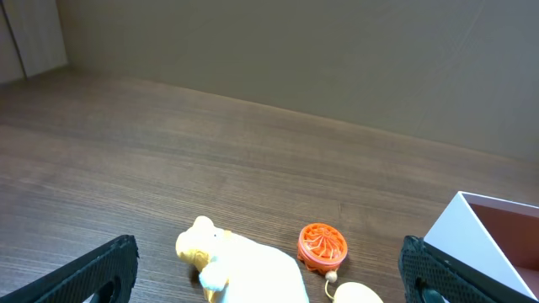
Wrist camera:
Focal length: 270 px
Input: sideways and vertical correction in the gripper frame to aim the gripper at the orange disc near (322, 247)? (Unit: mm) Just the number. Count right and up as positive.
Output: (55, -142)
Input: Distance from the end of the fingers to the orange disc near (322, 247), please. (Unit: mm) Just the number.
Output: 207
